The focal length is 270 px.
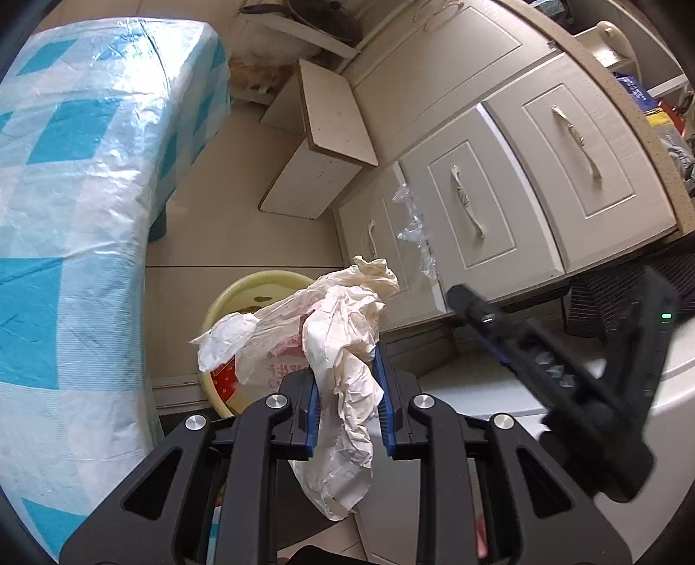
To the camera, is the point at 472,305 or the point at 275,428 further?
the point at 472,305

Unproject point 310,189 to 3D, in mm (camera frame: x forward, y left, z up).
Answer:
(605, 83, 220)

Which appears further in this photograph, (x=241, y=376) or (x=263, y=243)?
(x=263, y=243)

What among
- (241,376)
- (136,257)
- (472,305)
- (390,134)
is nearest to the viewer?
(136,257)

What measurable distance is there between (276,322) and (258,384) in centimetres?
3.4

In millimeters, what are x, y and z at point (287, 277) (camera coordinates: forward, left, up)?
(340, 75, 6)

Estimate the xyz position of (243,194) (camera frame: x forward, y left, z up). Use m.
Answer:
(0.613, 0.257, 0.221)

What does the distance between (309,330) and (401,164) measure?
0.51 m

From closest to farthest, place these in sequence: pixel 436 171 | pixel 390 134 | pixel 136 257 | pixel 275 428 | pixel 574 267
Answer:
1. pixel 275 428
2. pixel 136 257
3. pixel 574 267
4. pixel 436 171
5. pixel 390 134

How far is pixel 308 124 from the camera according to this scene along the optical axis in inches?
17.94

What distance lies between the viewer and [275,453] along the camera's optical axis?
0.210 feet

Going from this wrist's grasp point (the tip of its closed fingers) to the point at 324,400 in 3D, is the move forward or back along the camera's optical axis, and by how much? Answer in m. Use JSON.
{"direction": "back", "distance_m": 0.035}

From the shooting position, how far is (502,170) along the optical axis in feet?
1.14

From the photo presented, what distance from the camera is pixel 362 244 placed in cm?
60.7

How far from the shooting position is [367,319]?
11.6cm

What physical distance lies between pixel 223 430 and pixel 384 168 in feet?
1.91

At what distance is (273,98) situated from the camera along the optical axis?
26.71 inches

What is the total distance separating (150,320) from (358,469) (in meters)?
0.49

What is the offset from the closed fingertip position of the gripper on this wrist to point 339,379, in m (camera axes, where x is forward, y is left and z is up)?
(-0.035, 0.002, -0.002)

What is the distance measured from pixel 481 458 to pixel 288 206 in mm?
659

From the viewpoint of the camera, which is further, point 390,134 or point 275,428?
point 390,134

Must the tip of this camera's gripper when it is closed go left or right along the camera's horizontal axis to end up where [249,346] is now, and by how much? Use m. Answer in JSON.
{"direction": "left", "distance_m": 0.047}

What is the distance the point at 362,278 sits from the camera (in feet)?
0.42

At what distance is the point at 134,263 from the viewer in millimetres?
92

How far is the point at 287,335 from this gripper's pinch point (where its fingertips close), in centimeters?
3.1

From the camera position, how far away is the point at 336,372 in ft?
0.31
